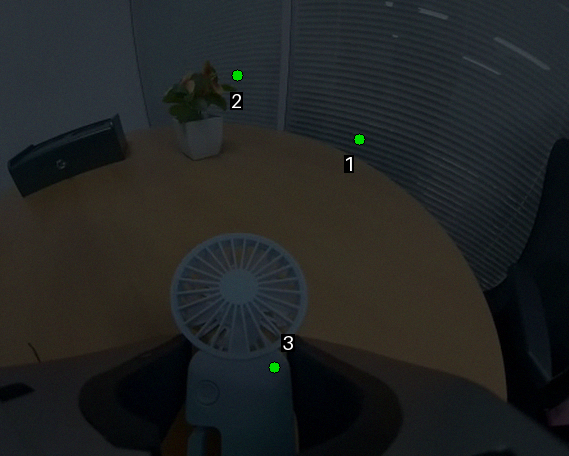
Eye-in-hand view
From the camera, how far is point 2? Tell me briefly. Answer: Point 2 sits about 73.4 cm away.
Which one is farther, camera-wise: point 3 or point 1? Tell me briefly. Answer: Point 1, I'd say.
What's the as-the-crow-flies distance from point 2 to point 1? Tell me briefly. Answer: I'd say 59.0 cm.
